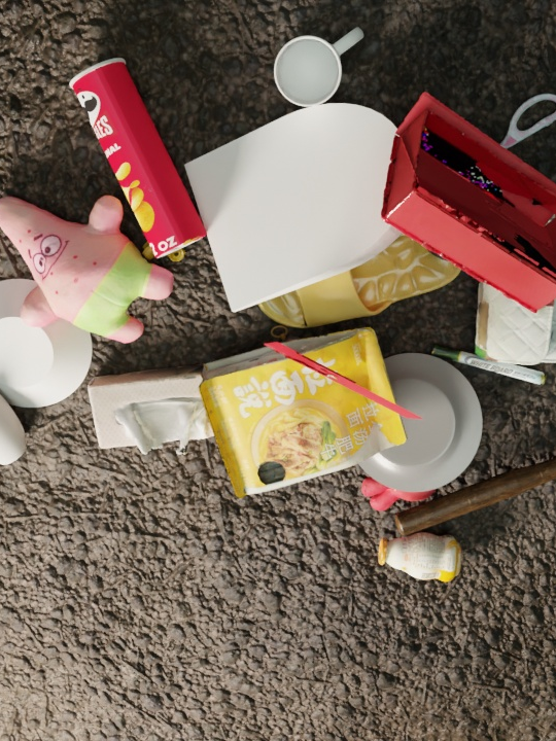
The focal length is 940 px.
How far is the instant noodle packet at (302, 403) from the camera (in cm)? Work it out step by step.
Edges: (214, 434), (390, 383)
True size parallel to the image plane ≈ 22.4 cm
Size in the image = √((390 - 214)² + (434 - 383)²) = 183 px
Distance = focal length × true size / size in the image = 940 × 22.4 / 183 = 115.1 cm
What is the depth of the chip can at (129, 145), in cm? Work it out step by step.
Edges: (94, 66), (183, 249)
True size parallel to the image plane ≈ 23.7 cm
Size in the image = √((183 - 94)² + (249 - 66)²) = 203 px
Distance = focal length × true size / size in the image = 940 × 23.7 / 203 = 109.7 cm
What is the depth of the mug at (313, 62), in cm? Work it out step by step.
Edges: (283, 96), (361, 29)
True size parallel to the image plane ≈ 11.7 cm
Size in the image = √((361 - 283)² + (96 - 29)²) = 103 px
Distance = focal length × true size / size in the image = 940 × 11.7 / 103 = 106.8 cm
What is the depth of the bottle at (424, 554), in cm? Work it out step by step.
Edges: (378, 552), (461, 559)
True size parallel to the image plane ≈ 11.3 cm
Size in the image = √((461 - 378)² + (559 - 552)²) = 83 px
Distance = focal length × true size / size in the image = 940 × 11.3 / 83 = 128.0 cm
